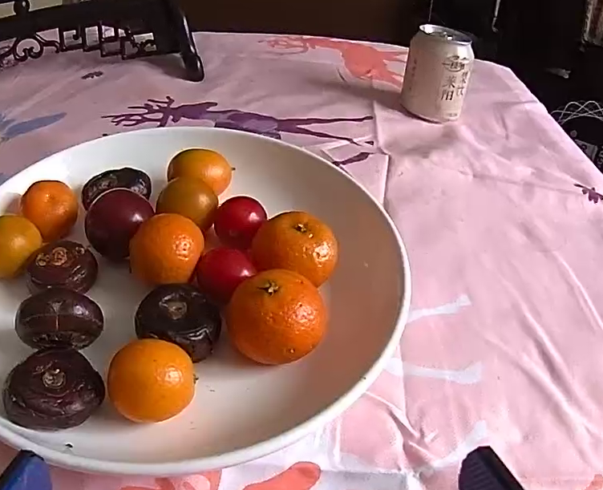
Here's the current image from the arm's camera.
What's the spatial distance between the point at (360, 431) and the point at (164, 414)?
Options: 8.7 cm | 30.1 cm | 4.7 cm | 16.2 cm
8.7 cm
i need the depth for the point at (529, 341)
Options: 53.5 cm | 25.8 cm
25.8 cm
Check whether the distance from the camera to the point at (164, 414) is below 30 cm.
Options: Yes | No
Yes
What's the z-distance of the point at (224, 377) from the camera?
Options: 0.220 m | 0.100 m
0.220 m
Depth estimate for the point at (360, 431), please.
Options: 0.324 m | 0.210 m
0.210 m
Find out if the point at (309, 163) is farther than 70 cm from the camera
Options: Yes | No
No
